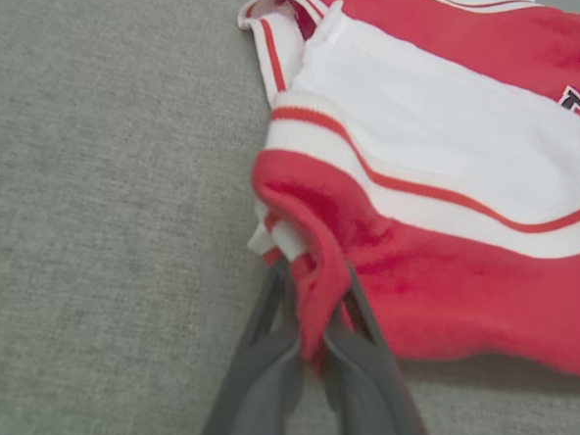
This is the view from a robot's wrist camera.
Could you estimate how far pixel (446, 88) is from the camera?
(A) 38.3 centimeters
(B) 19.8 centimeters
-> (B)
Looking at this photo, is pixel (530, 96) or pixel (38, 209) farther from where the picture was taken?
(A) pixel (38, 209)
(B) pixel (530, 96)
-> (B)
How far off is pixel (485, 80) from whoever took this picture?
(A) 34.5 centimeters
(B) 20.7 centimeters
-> (B)
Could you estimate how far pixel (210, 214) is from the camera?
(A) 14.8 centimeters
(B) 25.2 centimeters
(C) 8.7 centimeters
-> (A)
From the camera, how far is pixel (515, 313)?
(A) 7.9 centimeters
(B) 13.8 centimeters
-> (B)
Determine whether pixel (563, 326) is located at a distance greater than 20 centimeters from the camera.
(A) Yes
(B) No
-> (B)
